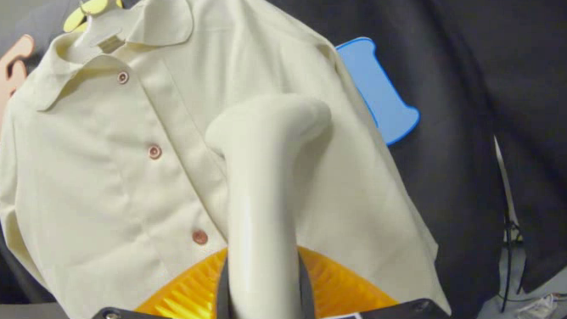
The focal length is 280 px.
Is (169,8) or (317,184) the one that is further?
(169,8)

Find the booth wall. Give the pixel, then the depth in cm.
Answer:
[480, 28], 60.0 cm

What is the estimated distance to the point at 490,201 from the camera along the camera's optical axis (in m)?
0.653

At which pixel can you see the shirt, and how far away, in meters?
(124, 155), 0.232 meters

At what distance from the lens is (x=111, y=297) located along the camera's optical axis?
19.8 centimetres

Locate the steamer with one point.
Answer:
(264, 198)

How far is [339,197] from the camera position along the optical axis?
24.6 centimetres

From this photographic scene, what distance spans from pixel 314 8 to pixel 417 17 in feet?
1.018

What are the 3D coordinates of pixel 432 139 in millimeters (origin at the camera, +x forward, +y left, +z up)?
(628, -375, 48)

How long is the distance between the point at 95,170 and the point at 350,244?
0.824 ft

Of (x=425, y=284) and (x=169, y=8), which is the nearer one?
(x=425, y=284)

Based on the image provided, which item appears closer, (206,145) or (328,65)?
(206,145)

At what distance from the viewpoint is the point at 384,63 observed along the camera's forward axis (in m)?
0.658

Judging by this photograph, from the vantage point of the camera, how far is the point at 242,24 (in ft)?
0.922

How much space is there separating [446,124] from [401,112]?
0.431ft

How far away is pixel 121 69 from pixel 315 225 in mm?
262

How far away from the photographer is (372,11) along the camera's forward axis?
679 mm

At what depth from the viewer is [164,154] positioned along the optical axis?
0.236 meters

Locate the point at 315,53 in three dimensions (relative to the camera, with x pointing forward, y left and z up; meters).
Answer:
(0.272, -0.035, 0.127)

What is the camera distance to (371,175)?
248 millimetres
